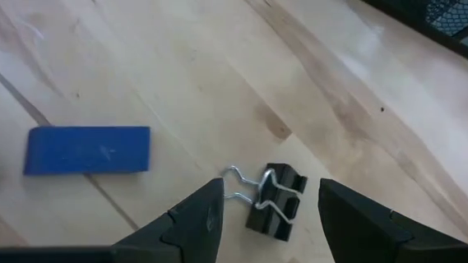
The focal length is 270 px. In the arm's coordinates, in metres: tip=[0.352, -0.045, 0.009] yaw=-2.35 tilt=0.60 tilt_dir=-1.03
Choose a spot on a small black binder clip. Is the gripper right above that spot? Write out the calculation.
Small black binder clip: at (273, 209)
Where the gripper would land: (268, 194)
Gap right in the image ≈ 0.002 m
Gap up in the image ≈ -0.006 m
Image right, in the arm's axes = (cos(yaw), sin(yaw)) = (cos(-2.35), sin(-2.35)) = (-0.703, -0.711)
Image up, in the arm's axes = (-sin(yaw), cos(yaw)) = (0.711, -0.703)
Move = gap right · image right + gap up · image up = 0.002 · (-0.703, -0.711) + (-0.006) · (0.711, -0.703) = (-0.006, 0.003) m
New position = tip + move = (0.352, -0.045) + (-0.006, 0.003) = (0.346, -0.042) m
Length of the move = √((-0.006)² + 0.003²) = 0.007 m
Lined up (within 0.02 m)? 0.007 < 0.02, so yes
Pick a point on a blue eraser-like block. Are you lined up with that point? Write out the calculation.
Blue eraser-like block: at (89, 149)
Where the gripper would land: (268, 194)
Gap right in the image ≈ -0.079 m
Gap up in the image ≈ 0.017 m
Image right, in the arm's axes = (cos(yaw), sin(yaw)) = (cos(-2.35), sin(-2.35)) = (-0.703, -0.711)
Image up, in the arm's axes = (-sin(yaw), cos(yaw)) = (0.711, -0.703)
Move = gap right · image right + gap up · image up = -0.079 · (-0.703, -0.711) + 0.017 · (0.711, -0.703) = (0.068, 0.044) m
New position = tip + move = (0.352, -0.045) + (0.068, 0.044) = (0.420, -0.001) m
Length of the move = √(0.068² + 0.044²) = 0.081 m
Lined up (within 0.02 m)? 0.081 ≥ 0.02, so no
